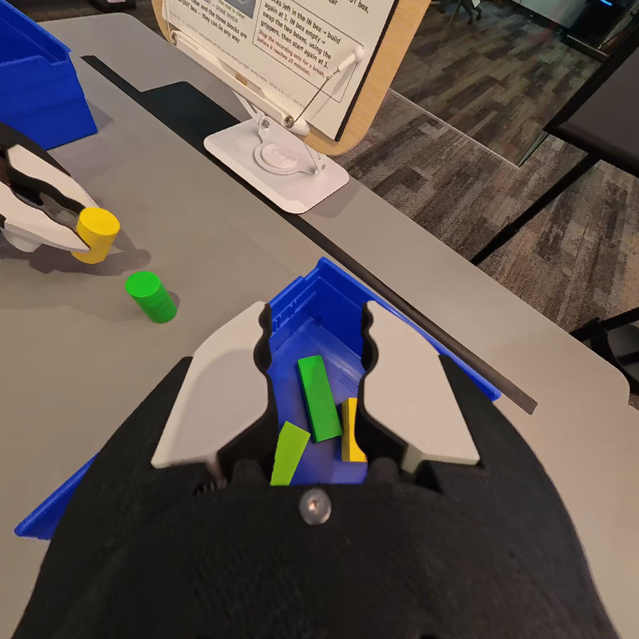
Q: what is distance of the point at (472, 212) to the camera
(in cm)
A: ~173.5 centimetres.
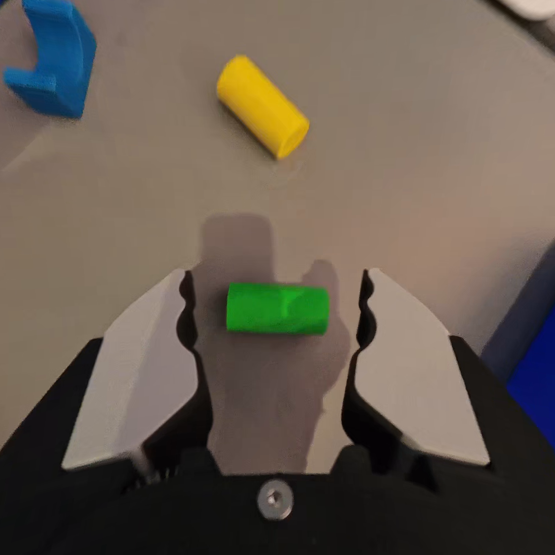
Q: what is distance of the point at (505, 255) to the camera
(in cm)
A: ~22.7 centimetres.
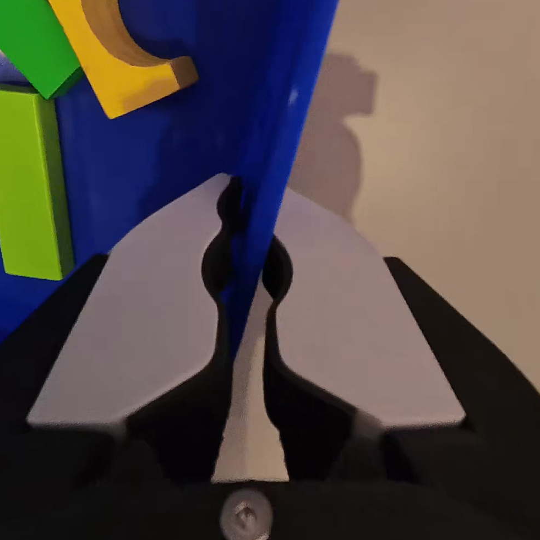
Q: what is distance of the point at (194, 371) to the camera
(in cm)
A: ~7.3 centimetres.
